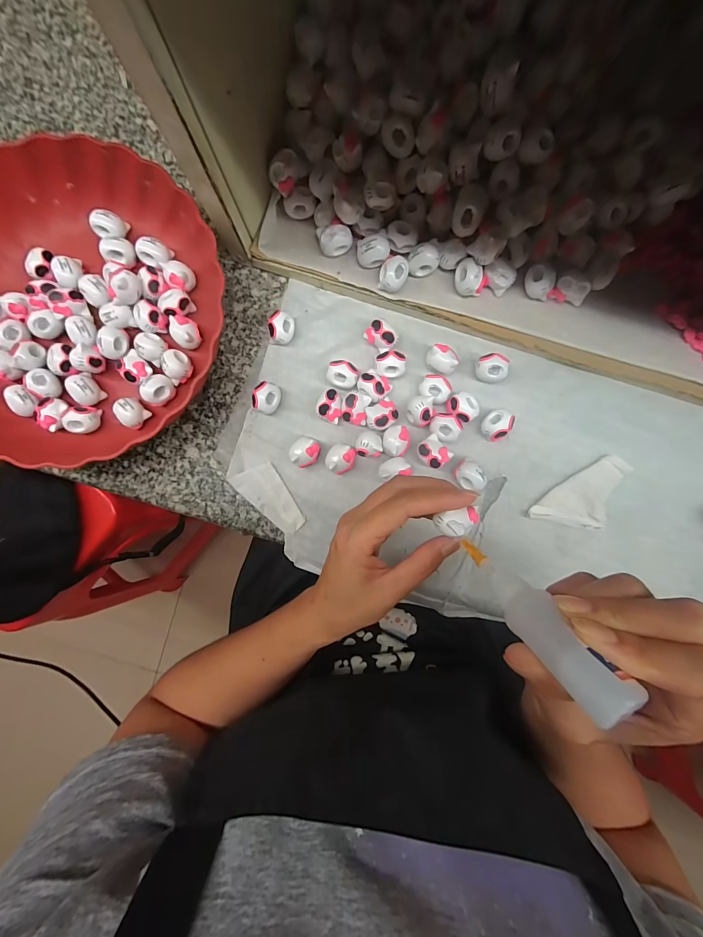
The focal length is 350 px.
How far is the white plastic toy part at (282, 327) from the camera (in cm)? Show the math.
Endpoints: (280, 310), (280, 345)
Physical size ≈ 2.9 cm
Apparent size = 345 − 310 = 35 px
Depth = focal length × physical size ÷ apparent size = 350 × 2.9 ÷ 35 = 29.0 cm
